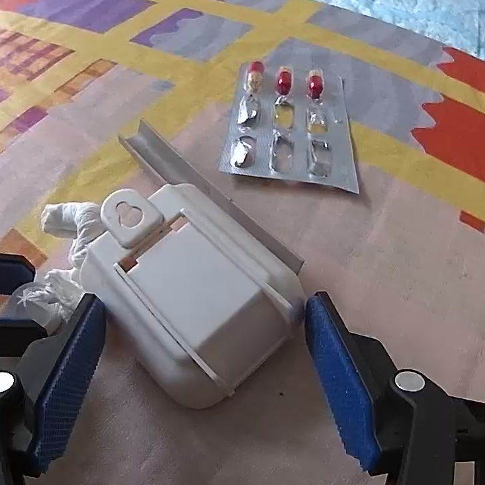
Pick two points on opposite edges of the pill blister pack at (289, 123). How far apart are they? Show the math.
Actual span ≈ 5.9 cm
Opposite edges: (229, 114), (349, 133)
Span in the image = √((349 − 229)² + (133 − 114)²) = 121 px
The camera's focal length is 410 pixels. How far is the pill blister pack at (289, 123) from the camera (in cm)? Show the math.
Distance from the camera = focal length × actual span / span in the image = 410 × 5.9 / 121 = 20.0 cm
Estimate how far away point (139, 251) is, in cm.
12.0
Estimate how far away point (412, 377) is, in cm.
7.4
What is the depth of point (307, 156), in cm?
17.4
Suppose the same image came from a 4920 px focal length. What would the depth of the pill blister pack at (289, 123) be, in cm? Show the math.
Distance from the camera = focal length × actual span / span in the image = 4920 × 5.9 / 121 = 239.9 cm
